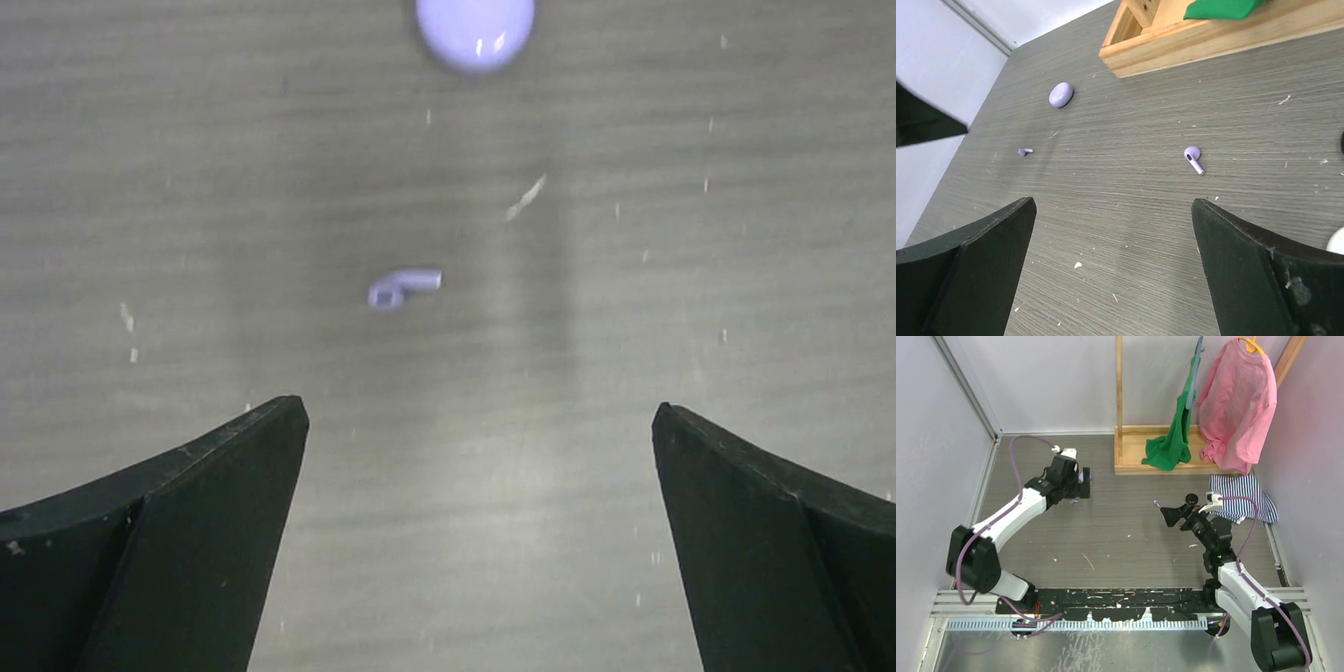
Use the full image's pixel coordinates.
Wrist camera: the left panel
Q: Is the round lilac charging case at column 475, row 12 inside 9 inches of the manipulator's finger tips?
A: yep
